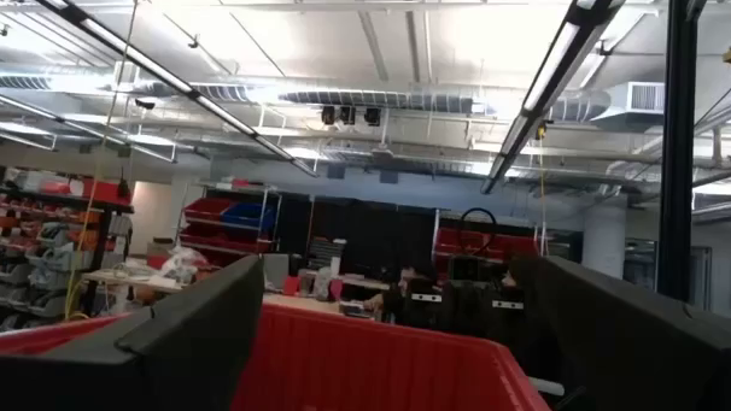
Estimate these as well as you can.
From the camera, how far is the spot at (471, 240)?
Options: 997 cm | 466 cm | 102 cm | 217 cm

466 cm

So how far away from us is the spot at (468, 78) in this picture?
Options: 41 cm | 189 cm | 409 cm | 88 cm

409 cm

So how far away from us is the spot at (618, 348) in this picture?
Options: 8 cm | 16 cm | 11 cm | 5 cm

8 cm

